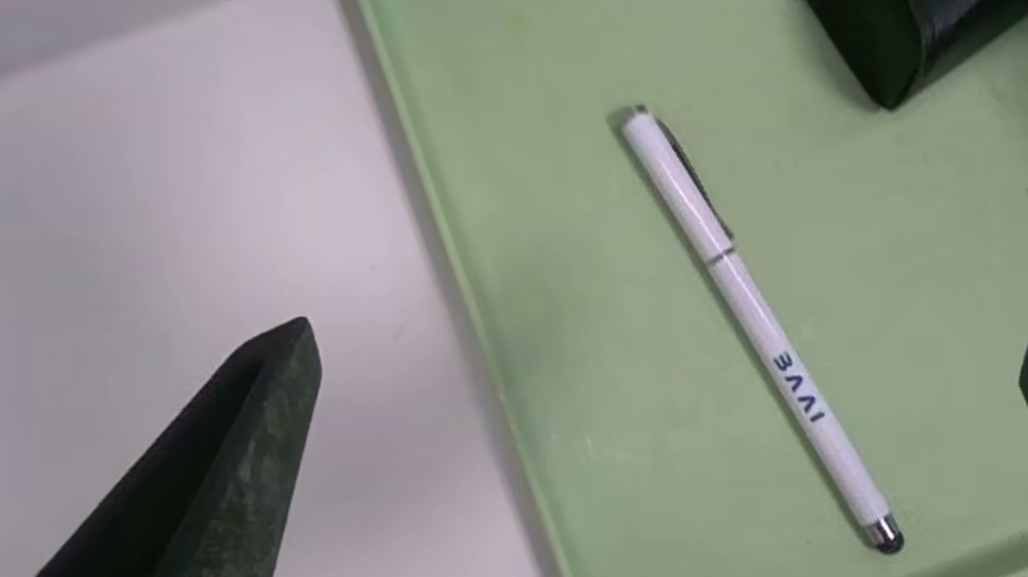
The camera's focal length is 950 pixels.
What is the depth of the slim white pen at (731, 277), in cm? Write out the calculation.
True size: about 13.8 cm
Opposite edges: (631, 111), (898, 552)
Size in the image = sqrt((898 - 631)^2 + (552 - 111)^2) = 516 px
Depth = focal length * true size / size in the image = 950 * 13.8 / 516 = 25.4 cm
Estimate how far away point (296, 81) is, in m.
0.27
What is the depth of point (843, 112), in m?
0.27
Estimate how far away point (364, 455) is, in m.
0.26
